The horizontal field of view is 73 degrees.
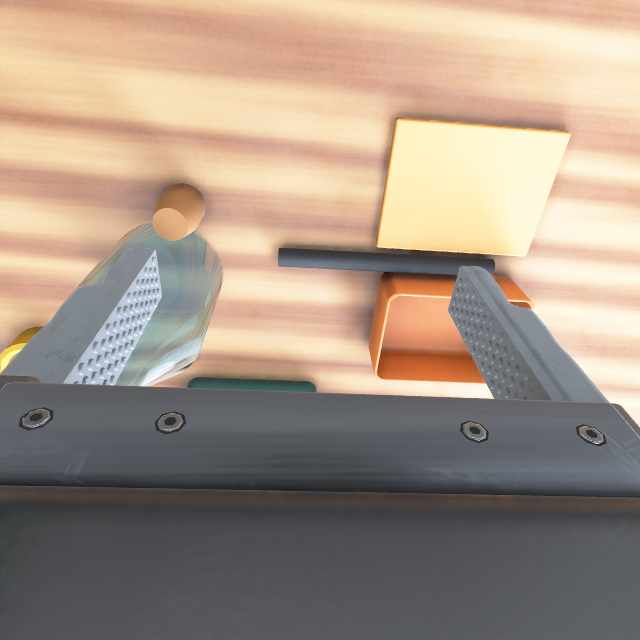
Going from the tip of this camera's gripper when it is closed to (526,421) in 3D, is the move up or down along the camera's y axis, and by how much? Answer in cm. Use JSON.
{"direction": "down", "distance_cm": 3.3}

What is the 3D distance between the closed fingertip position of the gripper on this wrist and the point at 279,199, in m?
0.20

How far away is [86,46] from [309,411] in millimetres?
320

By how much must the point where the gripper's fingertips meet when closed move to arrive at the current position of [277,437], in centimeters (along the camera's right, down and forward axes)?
(-0.3, 3.3, -9.4)

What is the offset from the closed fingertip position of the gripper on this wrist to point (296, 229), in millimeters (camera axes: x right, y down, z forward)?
(-15, -59, 190)

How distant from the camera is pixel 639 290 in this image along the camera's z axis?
0.39m

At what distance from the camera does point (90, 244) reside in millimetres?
355

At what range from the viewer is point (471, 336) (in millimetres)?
147

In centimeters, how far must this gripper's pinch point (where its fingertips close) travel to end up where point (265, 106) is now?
19.7

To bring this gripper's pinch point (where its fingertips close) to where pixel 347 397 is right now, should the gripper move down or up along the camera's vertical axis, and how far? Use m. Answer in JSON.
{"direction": "down", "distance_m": 0.029}

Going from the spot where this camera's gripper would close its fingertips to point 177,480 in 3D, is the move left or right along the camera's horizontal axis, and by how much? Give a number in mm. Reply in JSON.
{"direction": "left", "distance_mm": 16}

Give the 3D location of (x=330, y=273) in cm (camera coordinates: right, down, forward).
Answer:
(0.9, -4.0, 37.6)

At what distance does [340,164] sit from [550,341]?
0.24 m

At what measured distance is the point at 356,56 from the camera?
0.29m

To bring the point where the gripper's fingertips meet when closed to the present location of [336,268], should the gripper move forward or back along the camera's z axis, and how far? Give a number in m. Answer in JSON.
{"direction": "forward", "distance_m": 0.195}

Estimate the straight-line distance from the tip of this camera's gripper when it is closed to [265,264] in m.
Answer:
0.21

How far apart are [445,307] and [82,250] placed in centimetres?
31.6

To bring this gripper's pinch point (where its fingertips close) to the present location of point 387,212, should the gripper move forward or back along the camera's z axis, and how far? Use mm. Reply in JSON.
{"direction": "forward", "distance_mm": 176}

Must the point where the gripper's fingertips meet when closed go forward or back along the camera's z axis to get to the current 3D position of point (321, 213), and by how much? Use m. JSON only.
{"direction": "forward", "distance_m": 0.183}

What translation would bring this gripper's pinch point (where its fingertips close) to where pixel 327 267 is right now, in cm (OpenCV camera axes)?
(1.0, -2.8, 19.3)
